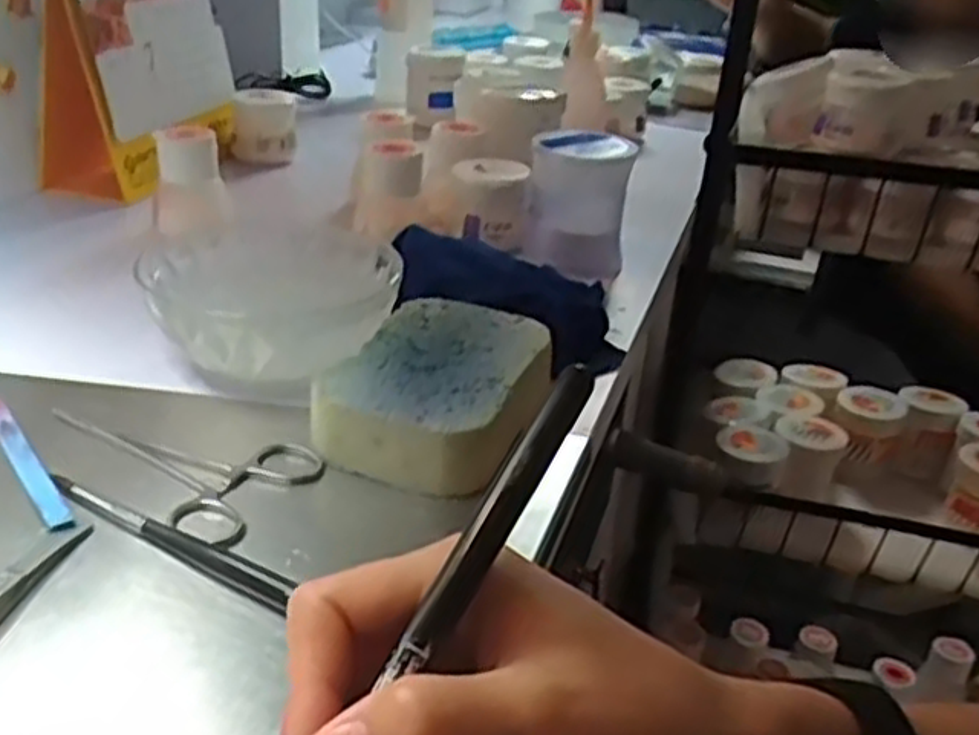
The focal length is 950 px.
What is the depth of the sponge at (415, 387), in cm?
40.7
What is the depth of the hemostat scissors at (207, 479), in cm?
37.9
